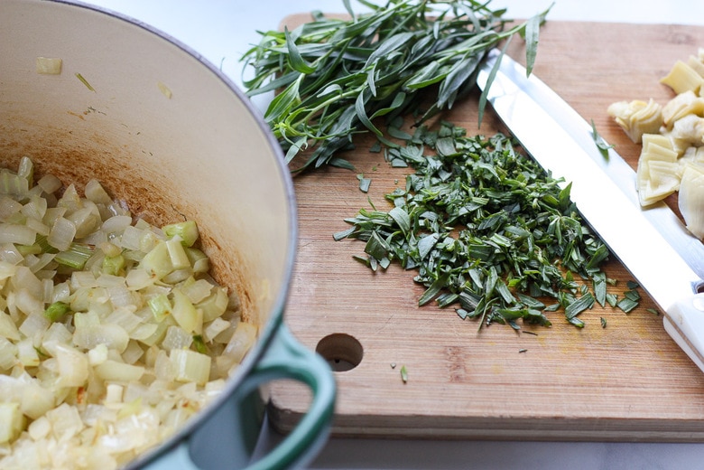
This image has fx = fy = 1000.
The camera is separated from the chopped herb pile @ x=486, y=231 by 46.9 centimeters.
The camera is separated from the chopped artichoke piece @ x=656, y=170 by 49.2 centimeters.
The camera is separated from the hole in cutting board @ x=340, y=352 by 44.6 centimeters.
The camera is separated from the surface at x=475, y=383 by 42.7 centimeters.
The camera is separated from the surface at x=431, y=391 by 42.4 centimeters.
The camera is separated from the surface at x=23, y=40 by 43.1 centimeters.
